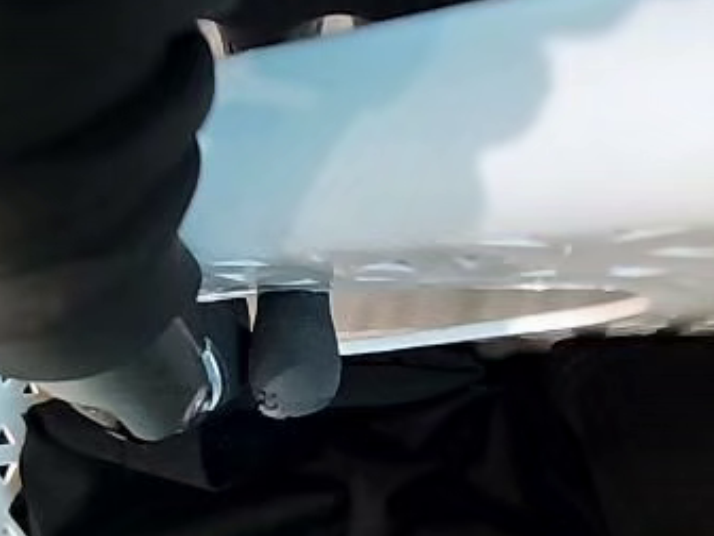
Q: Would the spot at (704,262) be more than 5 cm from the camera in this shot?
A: yes
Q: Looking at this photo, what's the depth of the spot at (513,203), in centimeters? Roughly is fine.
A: Its depth is about 8 cm.
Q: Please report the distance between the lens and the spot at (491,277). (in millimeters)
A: About 115 mm from the camera.
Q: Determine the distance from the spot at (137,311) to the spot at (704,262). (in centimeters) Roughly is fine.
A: That's roughly 8 cm.
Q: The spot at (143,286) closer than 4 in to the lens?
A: yes
